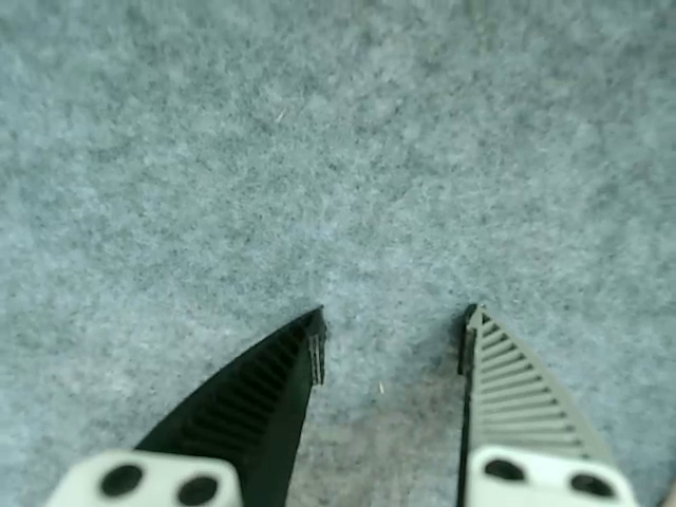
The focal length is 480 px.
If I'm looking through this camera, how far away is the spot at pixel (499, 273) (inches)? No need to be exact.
Approximately 5 in
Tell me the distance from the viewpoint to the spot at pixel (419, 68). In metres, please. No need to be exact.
Approximately 0.12 m
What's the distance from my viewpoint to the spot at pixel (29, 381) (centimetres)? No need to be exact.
Approximately 14 cm
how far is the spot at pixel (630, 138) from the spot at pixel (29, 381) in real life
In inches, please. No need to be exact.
Approximately 7 in
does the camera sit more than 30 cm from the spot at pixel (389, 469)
No
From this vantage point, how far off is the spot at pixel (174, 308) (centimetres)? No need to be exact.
Approximately 13 cm
